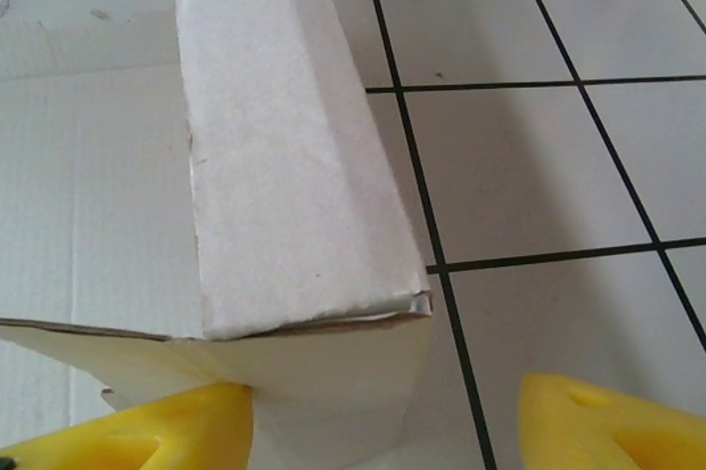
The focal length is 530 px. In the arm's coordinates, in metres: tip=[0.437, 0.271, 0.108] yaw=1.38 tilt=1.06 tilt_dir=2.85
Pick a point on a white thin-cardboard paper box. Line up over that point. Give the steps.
White thin-cardboard paper box: at (73, 158)
Where the gripper would land: (381, 403)
Offset right in the image ≈ -0.116 m
Offset up in the image ≈ 0.122 m
Image right, in the arm's axes = (cos(yaw), sin(yaw)) = (cos(1.38), sin(1.38)) = (0.190, 0.982)
Image up, in the arm's axes = (-sin(yaw), cos(yaw)) = (-0.982, 0.190)
Move = offset right × image right + offset up × image up = -0.116 × (0.190, 0.982) + 0.122 × (-0.982, 0.190) = (-0.142, -0.091) m
New position = tip + move = (0.437, 0.271) + (-0.142, -0.091) = (0.295, 0.180) m
Distance to move = √((-0.142)² + (-0.091)²) = 0.169 m
Lined up before moving (within 0.02 m)? 0.169 ≥ 0.02, so no
